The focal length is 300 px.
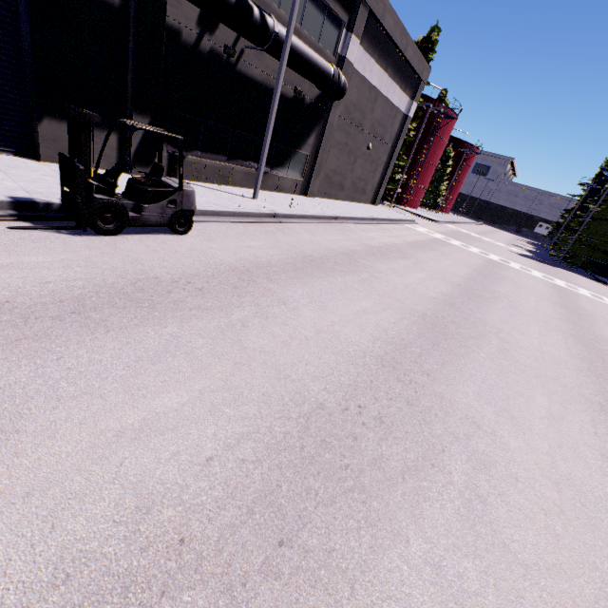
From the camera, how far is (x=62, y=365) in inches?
128

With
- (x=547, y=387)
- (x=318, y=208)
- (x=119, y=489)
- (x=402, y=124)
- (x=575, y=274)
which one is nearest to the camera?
(x=119, y=489)

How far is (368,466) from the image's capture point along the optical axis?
10.6ft

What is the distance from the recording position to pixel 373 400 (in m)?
4.21

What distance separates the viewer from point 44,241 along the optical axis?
17.9 feet

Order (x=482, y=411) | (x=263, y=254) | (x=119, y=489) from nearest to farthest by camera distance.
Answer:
(x=119, y=489) < (x=482, y=411) < (x=263, y=254)

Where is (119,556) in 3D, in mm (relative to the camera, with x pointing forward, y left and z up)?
(2045, 1243, -1697)

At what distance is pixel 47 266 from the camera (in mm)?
4812

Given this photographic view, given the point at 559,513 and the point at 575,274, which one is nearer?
the point at 559,513

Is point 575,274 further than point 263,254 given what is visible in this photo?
Yes

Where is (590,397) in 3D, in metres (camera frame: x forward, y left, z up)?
(6.25, -5.89, -1.92)

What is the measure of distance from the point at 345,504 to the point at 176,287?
427 centimetres

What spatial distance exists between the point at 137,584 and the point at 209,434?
1.20 meters

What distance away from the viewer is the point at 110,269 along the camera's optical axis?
5285mm

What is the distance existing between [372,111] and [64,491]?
2493 cm

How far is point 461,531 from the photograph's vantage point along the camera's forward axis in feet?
9.50

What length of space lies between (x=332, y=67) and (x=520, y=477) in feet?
56.2

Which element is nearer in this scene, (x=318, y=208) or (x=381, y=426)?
(x=381, y=426)

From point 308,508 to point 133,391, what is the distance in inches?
83.1

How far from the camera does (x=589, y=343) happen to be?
9.69m

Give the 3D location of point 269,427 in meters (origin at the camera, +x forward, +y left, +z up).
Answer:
(3.32, 0.38, -1.34)

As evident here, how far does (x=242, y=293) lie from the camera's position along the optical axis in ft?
19.4

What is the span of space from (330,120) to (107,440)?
19.5m
